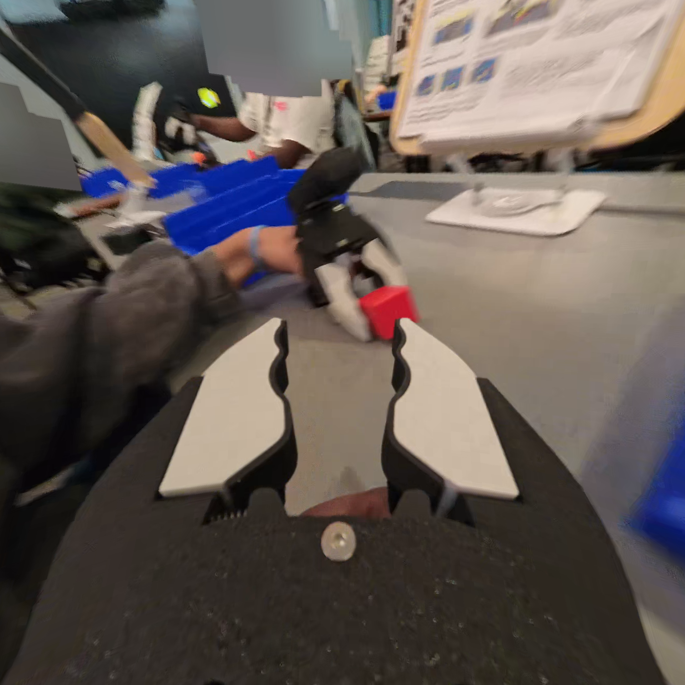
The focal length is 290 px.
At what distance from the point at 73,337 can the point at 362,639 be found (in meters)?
0.392

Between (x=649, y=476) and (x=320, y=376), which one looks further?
(x=320, y=376)

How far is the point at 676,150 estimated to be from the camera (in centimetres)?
125.2

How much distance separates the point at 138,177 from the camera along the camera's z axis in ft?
3.587

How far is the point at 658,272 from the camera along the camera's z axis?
11.71 inches

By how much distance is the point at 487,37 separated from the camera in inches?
13.97

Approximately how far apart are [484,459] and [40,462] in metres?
0.433

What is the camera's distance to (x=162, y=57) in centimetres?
292.5

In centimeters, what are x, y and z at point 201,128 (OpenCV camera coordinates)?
(-65.2, -98.9, 133.1)

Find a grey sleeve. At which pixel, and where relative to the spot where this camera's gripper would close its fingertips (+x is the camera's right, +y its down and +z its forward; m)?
(111,333), offset (-0.250, 0.000, 0.168)

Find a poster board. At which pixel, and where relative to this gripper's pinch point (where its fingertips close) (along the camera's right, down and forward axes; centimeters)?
(537, 66), offset (22.1, -30.2, 18.1)

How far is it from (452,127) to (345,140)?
1.143 metres

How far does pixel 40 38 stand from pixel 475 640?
441.6 centimetres

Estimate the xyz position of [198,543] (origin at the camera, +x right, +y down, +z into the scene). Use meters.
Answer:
(-0.024, 0.034, 0.049)

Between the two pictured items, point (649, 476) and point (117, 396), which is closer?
point (649, 476)

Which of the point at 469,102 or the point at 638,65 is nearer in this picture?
the point at 638,65

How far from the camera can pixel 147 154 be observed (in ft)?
6.155

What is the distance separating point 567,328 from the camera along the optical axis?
26.6cm

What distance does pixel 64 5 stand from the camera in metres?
2.393
